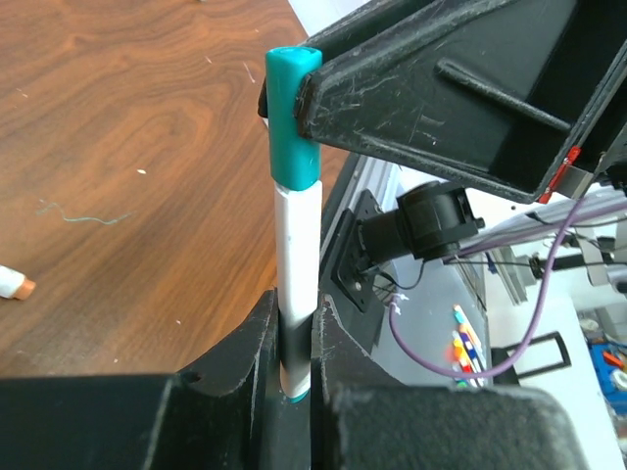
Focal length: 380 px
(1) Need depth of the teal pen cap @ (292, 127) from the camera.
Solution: 0.084 m from the camera.
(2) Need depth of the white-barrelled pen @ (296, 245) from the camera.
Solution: 0.107 m from the camera.
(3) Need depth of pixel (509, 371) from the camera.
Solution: 1.900 m from the camera.
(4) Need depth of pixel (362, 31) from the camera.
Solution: 0.090 m from the camera.
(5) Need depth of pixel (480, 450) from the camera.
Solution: 0.032 m from the camera.
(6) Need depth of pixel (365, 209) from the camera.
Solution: 0.554 m from the camera.
